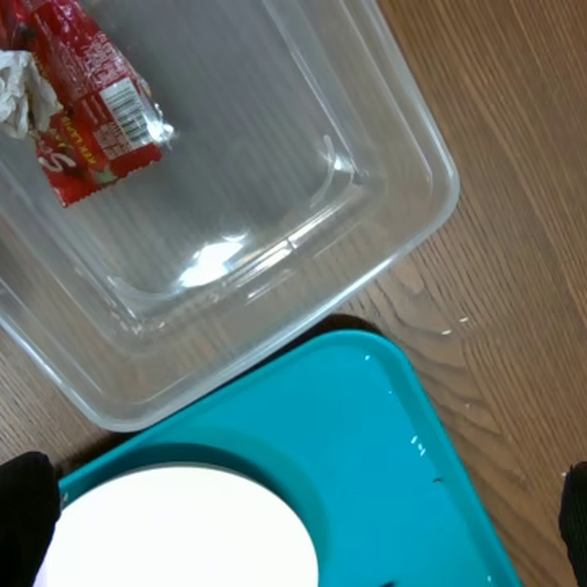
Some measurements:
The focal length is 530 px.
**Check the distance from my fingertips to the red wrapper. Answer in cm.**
22.9cm

